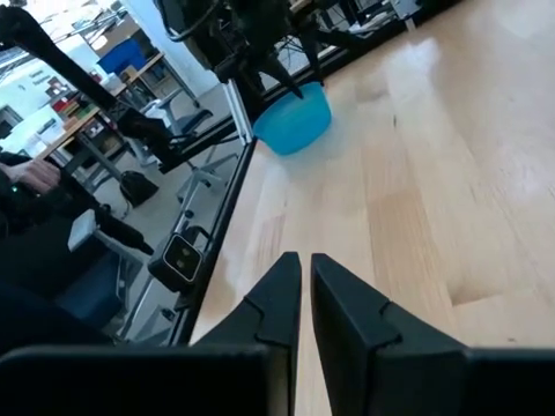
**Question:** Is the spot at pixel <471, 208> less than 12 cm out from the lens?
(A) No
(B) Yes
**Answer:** (A)

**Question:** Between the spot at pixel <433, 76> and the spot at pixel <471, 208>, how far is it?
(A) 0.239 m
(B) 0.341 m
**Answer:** (A)

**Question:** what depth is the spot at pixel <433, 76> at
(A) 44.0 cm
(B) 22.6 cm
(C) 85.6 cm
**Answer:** (A)

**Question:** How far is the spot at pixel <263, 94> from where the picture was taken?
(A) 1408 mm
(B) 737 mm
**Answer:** (B)

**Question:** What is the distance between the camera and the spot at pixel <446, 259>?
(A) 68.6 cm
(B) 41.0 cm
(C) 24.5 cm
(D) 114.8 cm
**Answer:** (C)

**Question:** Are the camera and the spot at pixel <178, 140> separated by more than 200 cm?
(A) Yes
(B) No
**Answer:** (B)

